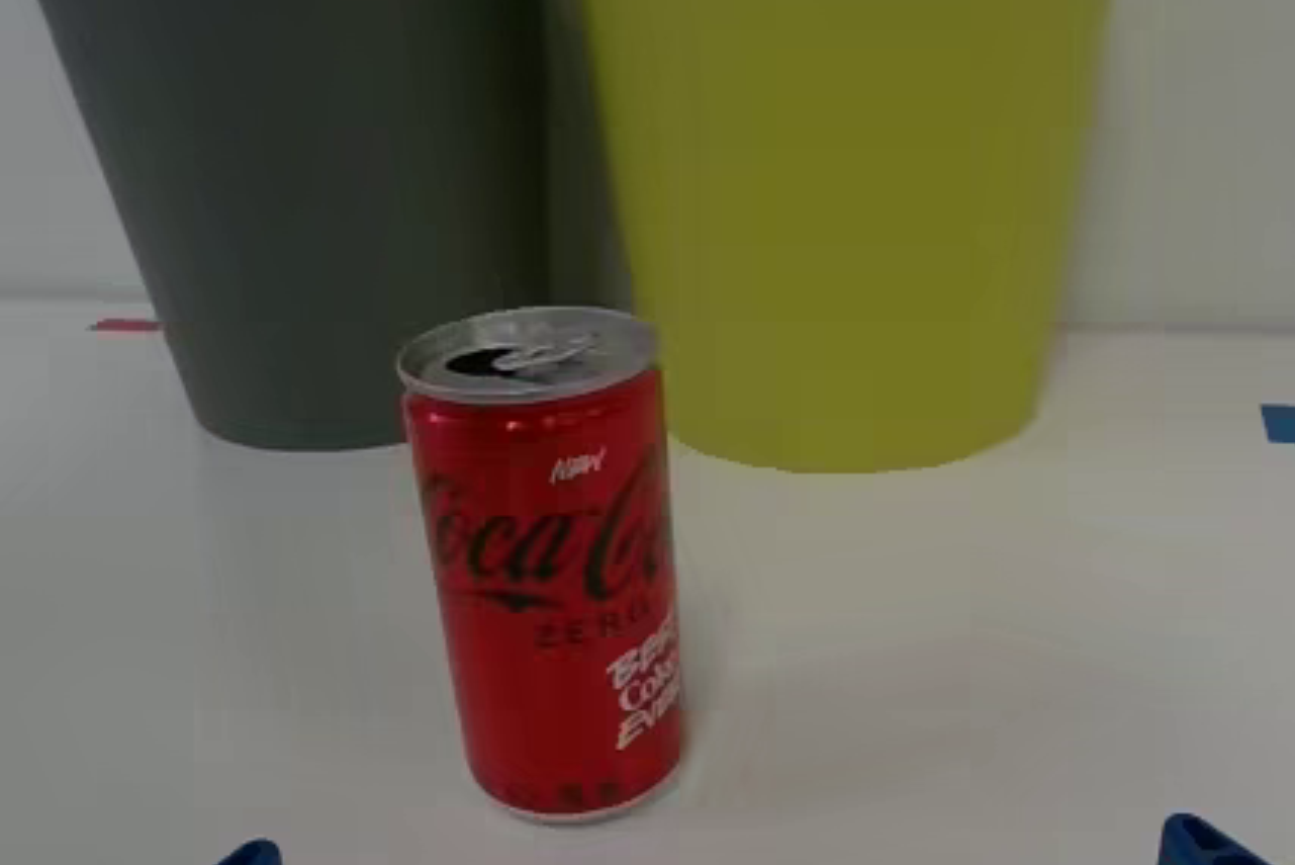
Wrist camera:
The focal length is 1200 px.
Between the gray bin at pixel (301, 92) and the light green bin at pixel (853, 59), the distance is 185 millimeters.
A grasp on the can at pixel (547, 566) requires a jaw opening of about 49 millimeters.
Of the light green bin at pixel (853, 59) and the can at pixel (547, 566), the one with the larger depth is the light green bin.
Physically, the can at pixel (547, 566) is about 110 millimeters in length.
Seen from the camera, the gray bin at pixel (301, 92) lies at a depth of 396 millimeters.
